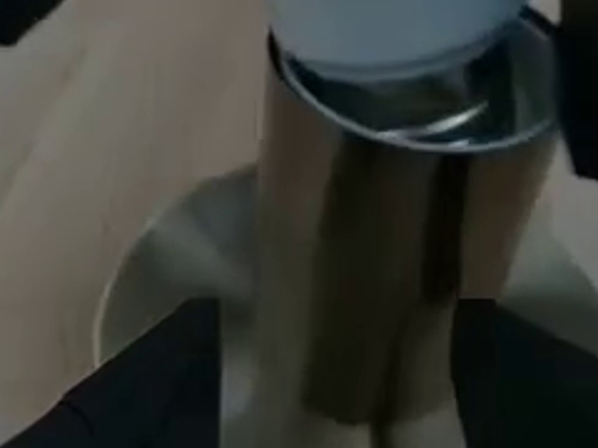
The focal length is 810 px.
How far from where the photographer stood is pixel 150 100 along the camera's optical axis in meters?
0.228

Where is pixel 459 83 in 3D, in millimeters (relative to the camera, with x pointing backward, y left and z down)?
(-89, -17, -15)

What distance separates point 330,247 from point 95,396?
0.038 metres

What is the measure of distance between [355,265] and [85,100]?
0.146 m

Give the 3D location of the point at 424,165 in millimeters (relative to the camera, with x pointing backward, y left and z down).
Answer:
(-90, -14, -7)

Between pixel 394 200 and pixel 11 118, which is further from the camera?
pixel 11 118

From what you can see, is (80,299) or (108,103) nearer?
(80,299)

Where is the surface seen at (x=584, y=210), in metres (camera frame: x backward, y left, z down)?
(-0.208, -0.072, -0.004)

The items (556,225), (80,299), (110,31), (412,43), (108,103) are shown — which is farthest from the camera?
(110,31)

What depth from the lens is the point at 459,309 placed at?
4.10 inches

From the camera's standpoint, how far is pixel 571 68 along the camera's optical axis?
86 mm

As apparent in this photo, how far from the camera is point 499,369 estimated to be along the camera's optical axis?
90 mm

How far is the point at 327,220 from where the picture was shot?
10.0 cm

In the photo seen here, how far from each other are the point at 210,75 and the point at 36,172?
62mm

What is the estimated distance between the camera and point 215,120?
224 millimetres

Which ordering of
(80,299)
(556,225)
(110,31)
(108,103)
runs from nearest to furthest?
(80,299) < (556,225) < (108,103) < (110,31)

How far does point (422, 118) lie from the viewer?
8.9 cm

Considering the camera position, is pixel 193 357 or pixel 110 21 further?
pixel 110 21

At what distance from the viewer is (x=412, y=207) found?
0.309 feet

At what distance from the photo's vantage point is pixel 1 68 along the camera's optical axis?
0.234 metres

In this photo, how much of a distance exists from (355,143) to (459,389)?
36mm

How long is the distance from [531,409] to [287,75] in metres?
0.045

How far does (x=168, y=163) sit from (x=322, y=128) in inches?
4.88
